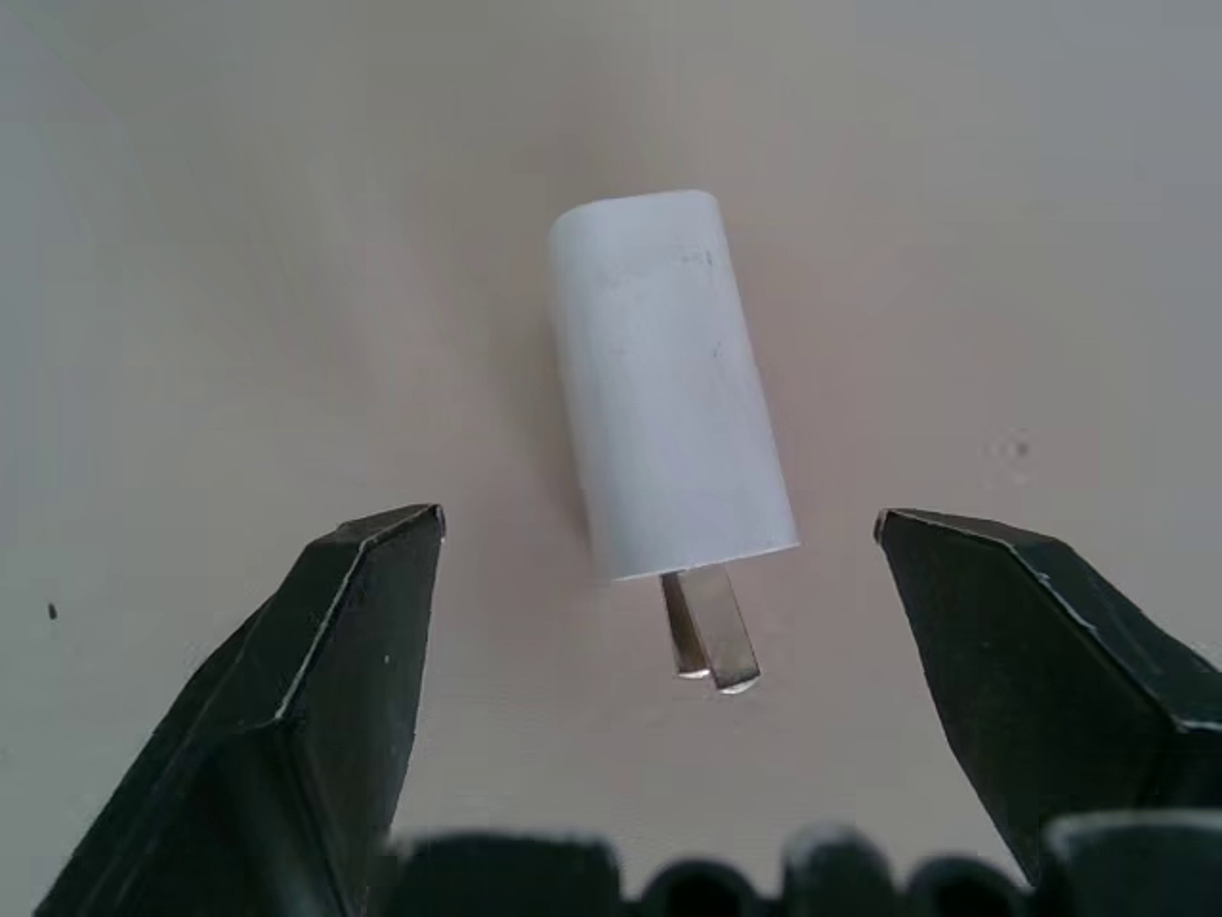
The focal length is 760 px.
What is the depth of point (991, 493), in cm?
12.9
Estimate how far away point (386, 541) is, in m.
0.08
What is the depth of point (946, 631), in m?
0.09
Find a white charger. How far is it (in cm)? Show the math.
Position in the image: (669, 384)
Endpoints: (615, 199), (731, 692)
Size in the image = sqrt((731 - 615)**2 + (692 - 199)**2) = 506 px
Real size ~ 7.7 cm
Depth = focal length * real size / size in the image = 760 * 7.7 / 506 = 11.6 cm
